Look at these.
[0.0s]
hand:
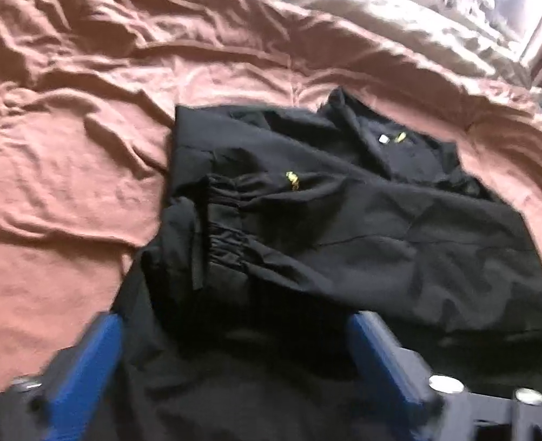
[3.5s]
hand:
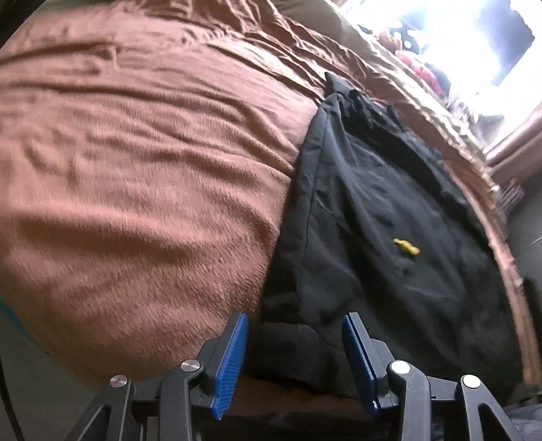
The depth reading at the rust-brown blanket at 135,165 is 13.4 cm.
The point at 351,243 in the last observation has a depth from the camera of 16.0 cm.
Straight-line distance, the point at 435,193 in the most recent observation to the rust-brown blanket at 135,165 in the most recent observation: 44.0 cm.
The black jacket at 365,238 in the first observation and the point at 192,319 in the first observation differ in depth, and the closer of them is the point at 192,319 in the first observation.
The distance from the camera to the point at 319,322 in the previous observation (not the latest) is 23.4 cm.
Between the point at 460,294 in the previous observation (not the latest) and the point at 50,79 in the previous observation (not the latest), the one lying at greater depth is the point at 50,79 in the previous observation (not the latest).
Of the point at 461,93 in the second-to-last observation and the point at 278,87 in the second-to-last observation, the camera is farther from the point at 461,93 in the second-to-last observation.
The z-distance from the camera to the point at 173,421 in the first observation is 17.4 cm.
